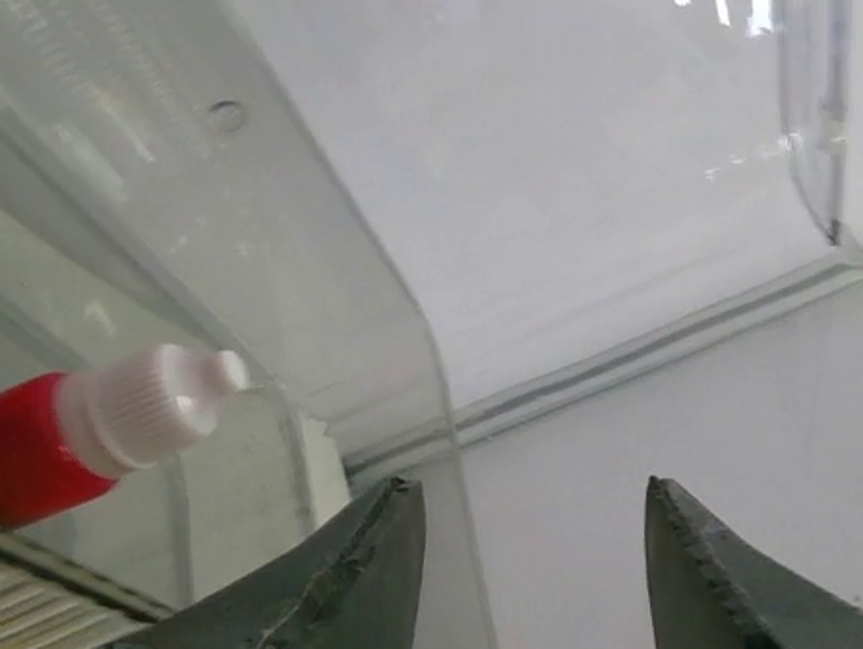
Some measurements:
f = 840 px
Prompt: Is the red bottle at <35, 450>'s pixel x-coordinate less than half the image width?
(A) no
(B) yes
Response: B

Prompt: In the camera's view, which way, left or right, should the white cap at <138, 407> be pushed to move it toward the gripper?
(A) right
(B) left
Response: A

Prompt: For the white cap at <138, 407> to come early in a sideways sweep across the picture, which side should the sweep start on, right or left?
(A) left
(B) right
Response: A

